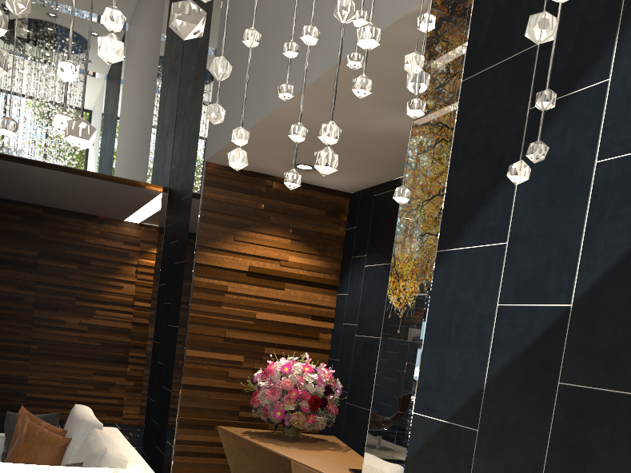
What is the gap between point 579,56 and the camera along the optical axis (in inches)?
79.0

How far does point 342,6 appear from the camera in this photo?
3.94 feet

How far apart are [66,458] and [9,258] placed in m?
5.74

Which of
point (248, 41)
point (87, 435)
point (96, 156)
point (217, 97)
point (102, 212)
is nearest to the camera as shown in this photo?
point (248, 41)

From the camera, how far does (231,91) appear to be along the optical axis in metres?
5.29

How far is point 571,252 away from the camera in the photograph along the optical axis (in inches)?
72.8

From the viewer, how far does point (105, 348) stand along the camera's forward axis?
938cm

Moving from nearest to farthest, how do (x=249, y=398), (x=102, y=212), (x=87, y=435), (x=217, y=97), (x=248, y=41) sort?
1. (x=248, y=41)
2. (x=217, y=97)
3. (x=87, y=435)
4. (x=249, y=398)
5. (x=102, y=212)

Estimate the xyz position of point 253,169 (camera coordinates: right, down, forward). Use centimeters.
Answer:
(-50, -51, 584)

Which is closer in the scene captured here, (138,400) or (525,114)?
(525,114)

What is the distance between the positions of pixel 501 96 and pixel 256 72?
8.96 ft

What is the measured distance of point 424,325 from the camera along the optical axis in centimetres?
240

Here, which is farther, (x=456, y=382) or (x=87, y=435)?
(x=87, y=435)

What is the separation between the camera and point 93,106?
268 inches

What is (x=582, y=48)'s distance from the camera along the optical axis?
2.00 metres

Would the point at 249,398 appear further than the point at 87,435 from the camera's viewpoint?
Yes

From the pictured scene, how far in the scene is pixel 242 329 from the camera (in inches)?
226

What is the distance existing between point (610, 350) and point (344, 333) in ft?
14.0

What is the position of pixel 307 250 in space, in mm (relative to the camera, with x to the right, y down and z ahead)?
(-68, 125, 6033)

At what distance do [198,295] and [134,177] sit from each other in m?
1.80

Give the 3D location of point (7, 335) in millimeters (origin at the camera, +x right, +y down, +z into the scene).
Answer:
(-4037, 1264, 8905)

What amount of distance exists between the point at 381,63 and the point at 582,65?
1.58 meters

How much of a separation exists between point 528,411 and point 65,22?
614 cm
